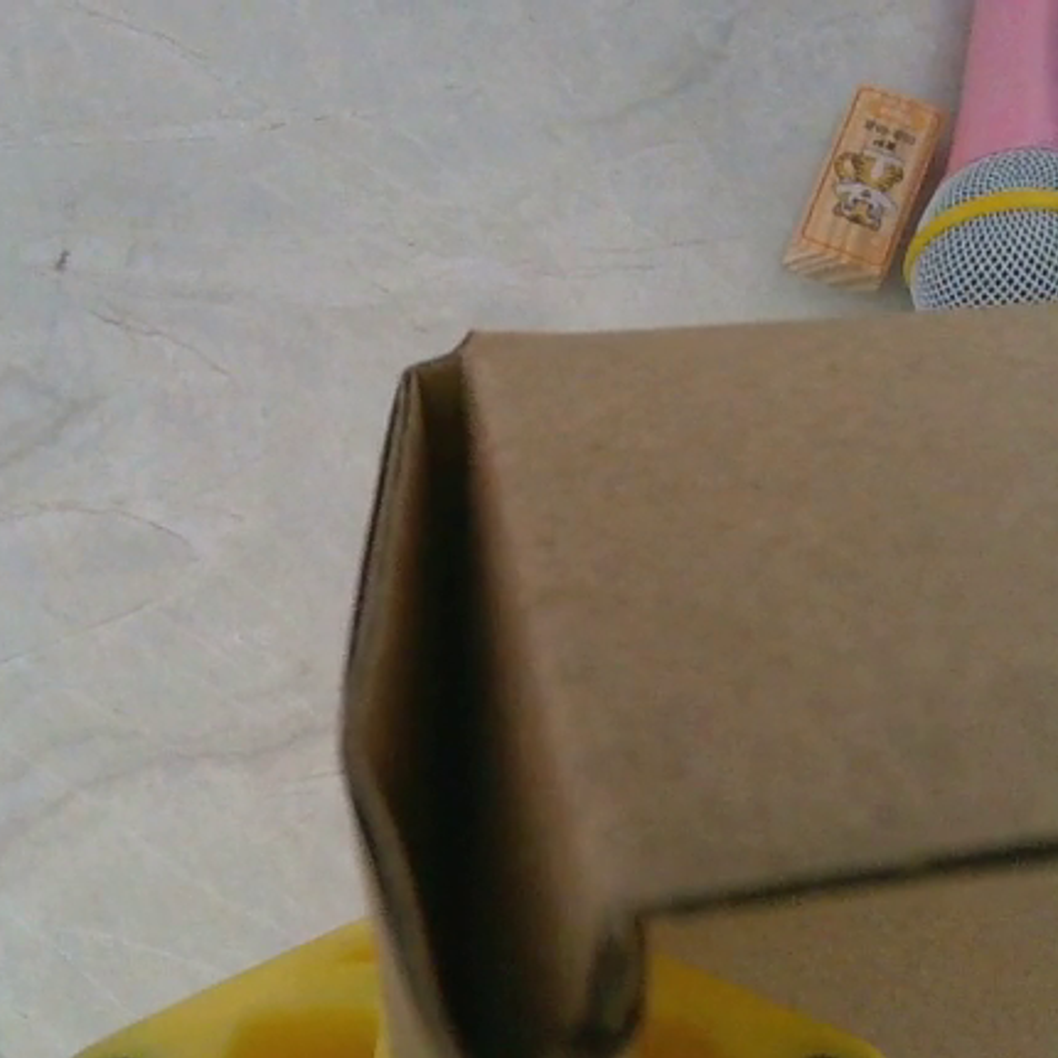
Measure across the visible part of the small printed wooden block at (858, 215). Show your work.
Actual span ≈ 6.2 cm
Endpoints: (831, 281), (908, 99)
Span in pixels = √((908 − 831)² + (281 − 99)²) = 198 px
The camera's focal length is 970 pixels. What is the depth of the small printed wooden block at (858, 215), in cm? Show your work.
Distance = focal length × actual span / span in pixels = 970 × 6.2 / 198 = 30.4 cm
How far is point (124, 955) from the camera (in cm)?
27.3
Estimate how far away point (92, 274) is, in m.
0.311
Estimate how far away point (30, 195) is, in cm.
31.6
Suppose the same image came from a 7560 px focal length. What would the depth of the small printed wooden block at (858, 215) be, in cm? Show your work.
Distance = focal length × actual span / span in pixels = 7560 × 6.2 / 198 = 236.7 cm
